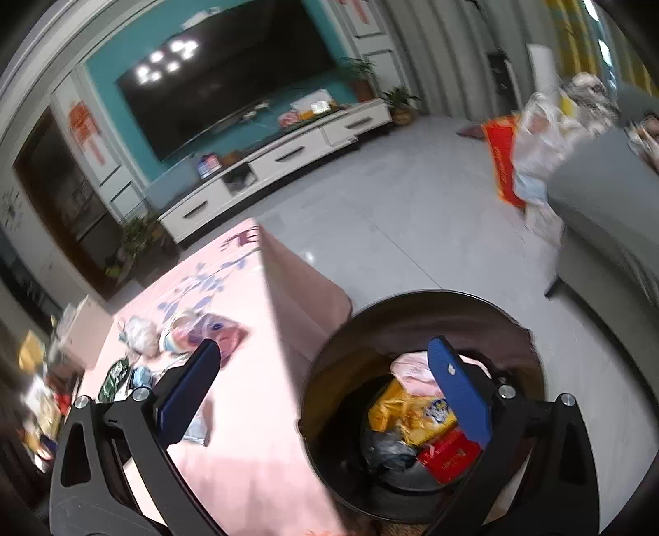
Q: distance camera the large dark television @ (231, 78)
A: 146.6 centimeters.
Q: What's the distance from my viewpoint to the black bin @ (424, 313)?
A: 25.2 centimeters.
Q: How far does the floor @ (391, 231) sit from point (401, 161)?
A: 71.8 centimeters.
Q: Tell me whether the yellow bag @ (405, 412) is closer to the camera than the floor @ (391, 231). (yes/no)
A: Yes.
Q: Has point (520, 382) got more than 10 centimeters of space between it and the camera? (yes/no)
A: Yes.
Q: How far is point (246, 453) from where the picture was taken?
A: 18.8 centimeters.
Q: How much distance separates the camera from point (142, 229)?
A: 172.0 centimeters.
